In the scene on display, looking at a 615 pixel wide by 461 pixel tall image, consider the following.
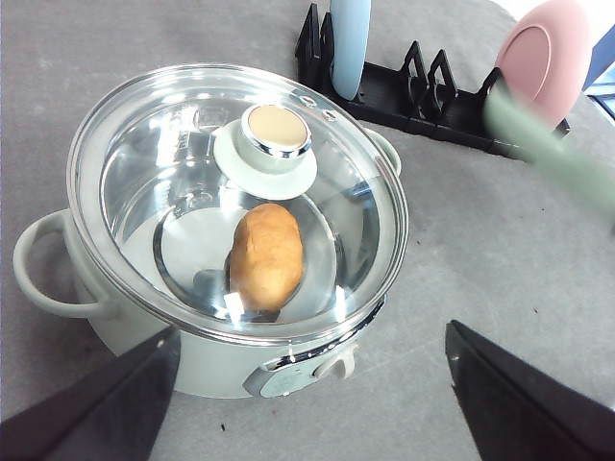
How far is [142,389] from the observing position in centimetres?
10.0

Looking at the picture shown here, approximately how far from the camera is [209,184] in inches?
16.64

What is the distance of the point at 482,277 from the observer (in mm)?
543

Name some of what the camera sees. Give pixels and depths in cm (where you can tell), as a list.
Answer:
- potato (266, 254): 33.2 cm
- steamer lid (241, 192)

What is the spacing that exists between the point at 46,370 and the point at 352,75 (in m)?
0.438

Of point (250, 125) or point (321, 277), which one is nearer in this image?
point (250, 125)

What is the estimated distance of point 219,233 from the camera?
1.372ft

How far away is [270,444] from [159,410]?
284 mm

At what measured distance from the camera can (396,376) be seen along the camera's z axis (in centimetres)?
43.2

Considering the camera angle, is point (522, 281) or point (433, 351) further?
point (522, 281)

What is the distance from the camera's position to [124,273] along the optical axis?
0.256m

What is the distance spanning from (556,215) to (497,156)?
0.127 meters

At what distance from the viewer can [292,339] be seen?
0.268 m

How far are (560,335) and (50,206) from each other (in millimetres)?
579

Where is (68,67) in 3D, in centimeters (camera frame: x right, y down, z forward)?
(-28.5, -19.0, 50.8)

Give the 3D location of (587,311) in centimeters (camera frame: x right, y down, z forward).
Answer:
(35.6, 10.5, 57.2)

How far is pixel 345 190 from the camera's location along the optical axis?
40.7 cm

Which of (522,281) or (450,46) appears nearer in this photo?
(522,281)
